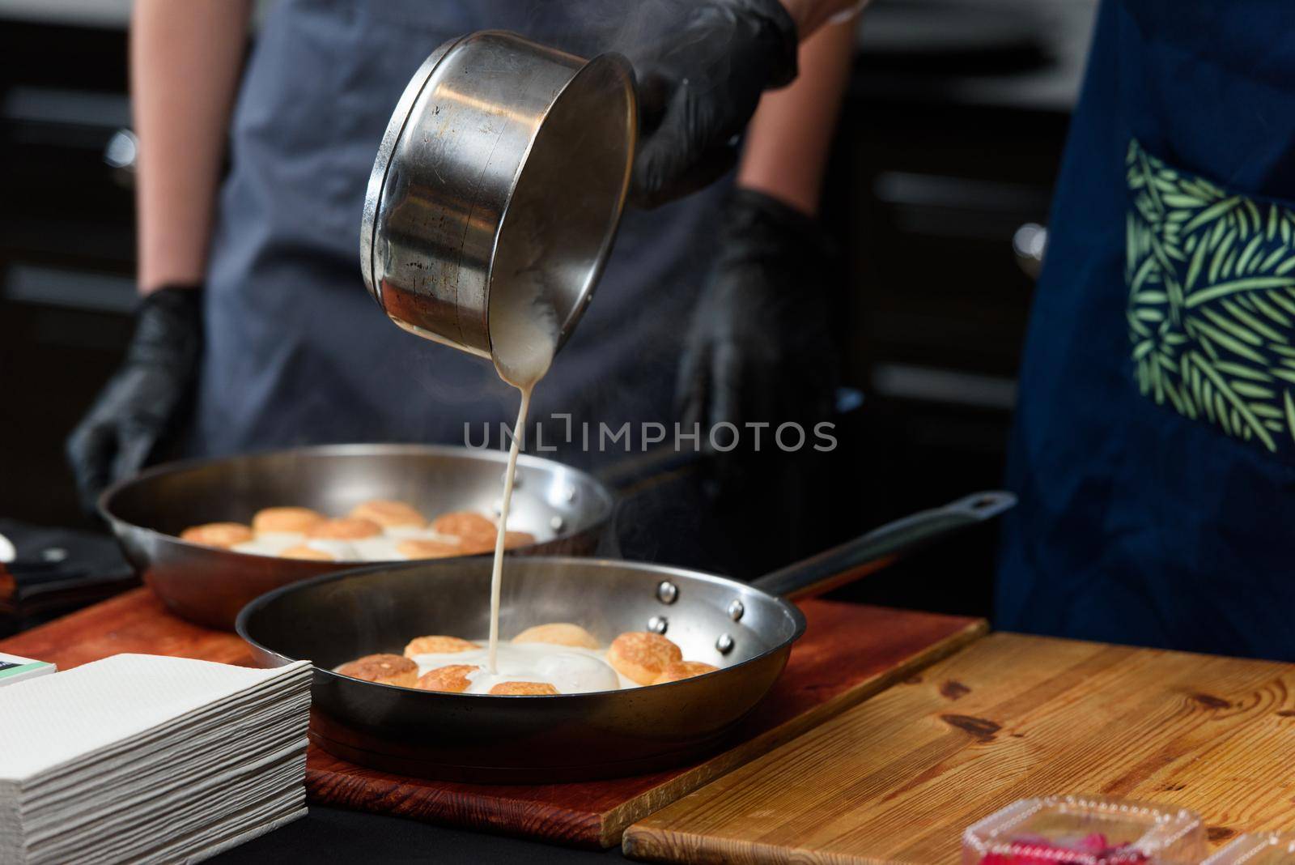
(1) The frying pan @ (554, 596) — depth (mm)?
Solution: About 1132 mm
(2) How far does the pouring cream @ (521, 372) sit from the pan handle @ (881, 547) (mm)?
Solution: About 215 mm
(3) Is the pan handle @ (881, 547) out past 500 mm from the camera? (yes/no)
Solution: Yes
(4) Could you check which is nearer to the camera, the pouring cream or the black latex glove @ (762, 334)?
Solution: The pouring cream
(5) Is the surface at (195, 420) nearer to the point the photo was taken from than the fried dough ball @ (558, 635)? (yes/no)
Solution: No
(6) how far is the frying pan @ (554, 596) from the black latex glove @ (762, 334) in real life
(Unit: mm)
Solution: About 377 mm
